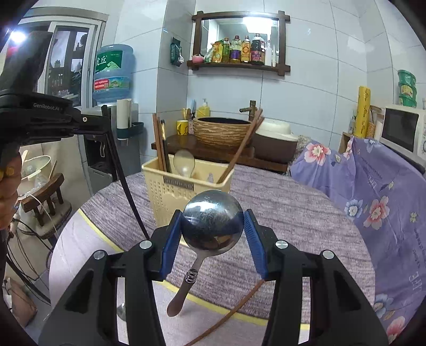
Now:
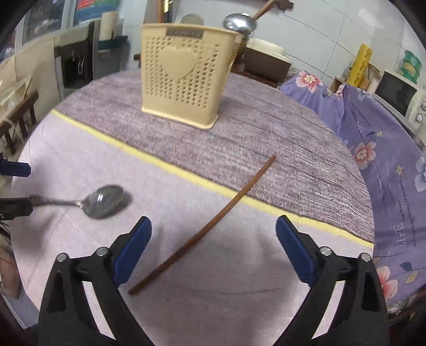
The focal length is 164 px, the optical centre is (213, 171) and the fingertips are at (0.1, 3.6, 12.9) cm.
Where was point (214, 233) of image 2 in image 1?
[209, 338]
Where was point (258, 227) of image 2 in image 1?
[243, 335]
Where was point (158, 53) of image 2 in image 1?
[161, 196]
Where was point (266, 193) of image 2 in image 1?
[255, 308]
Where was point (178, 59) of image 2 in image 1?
[178, 203]
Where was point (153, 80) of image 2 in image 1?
[162, 215]
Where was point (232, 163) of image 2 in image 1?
[229, 285]
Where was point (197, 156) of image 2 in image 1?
[201, 282]
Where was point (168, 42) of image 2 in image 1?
[167, 188]
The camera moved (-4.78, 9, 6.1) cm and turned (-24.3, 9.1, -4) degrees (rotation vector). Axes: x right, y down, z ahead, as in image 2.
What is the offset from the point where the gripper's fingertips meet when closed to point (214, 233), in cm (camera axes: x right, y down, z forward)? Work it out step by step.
Same point in image 1: (209, 338)
Lens distortion: too large to triangulate
Depth: about 14.5 cm
Right of the camera: about 0.1 cm
Down from the camera: about 5.8 cm
From the fingertips = (right, down, depth) - fingertips = (0.1, 5.8, 14.5) - (0.1, 3.6, 12.9) = (0.0, 2.2, 1.6) cm
Is that point where the fingertips would close? no
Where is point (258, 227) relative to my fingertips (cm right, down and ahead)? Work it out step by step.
Same point in image 1: (243, 335)
Lens distortion: too large to triangulate
Depth: about 15.8 cm
Right of the camera: about 4.7 cm
Down from the camera: about 5.8 cm
From the fingertips = (right, down, depth) - fingertips = (4.7, 5.8, 15.8) - (0.1, 3.6, 12.9) = (4.6, 2.2, 2.9) cm
Is that point where the fingertips would close? no
